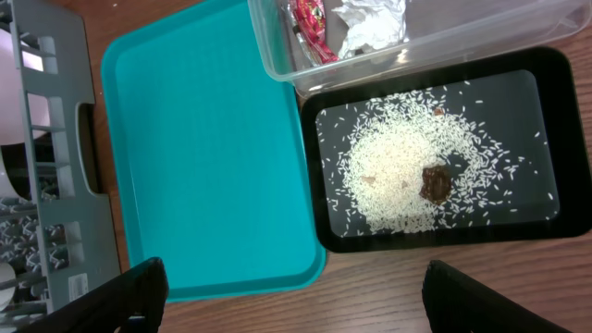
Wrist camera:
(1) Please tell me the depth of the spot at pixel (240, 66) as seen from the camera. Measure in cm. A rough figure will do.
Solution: About 42 cm from the camera.
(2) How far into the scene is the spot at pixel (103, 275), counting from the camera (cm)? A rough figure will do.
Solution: Approximately 45 cm.
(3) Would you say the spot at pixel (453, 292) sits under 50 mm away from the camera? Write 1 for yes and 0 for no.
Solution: 0
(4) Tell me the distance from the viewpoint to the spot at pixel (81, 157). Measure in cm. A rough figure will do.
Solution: It's roughly 46 cm from the lens.
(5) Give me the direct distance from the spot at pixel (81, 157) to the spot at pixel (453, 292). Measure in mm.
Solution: My estimate is 534 mm.
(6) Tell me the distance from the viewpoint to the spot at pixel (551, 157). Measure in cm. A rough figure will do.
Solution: The depth is 31 cm.
